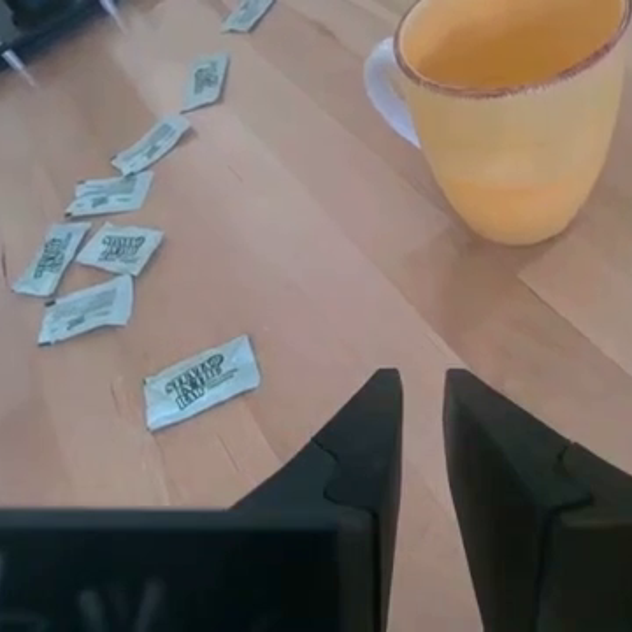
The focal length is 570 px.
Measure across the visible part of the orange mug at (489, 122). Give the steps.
Real size ≈ 7.9 cm
Endpoints: (413, 122), (615, 122)
Size in pixels = 615 - 413 = 202 px
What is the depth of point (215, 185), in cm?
37.2
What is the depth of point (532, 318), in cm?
25.9
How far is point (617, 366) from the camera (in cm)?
23.7
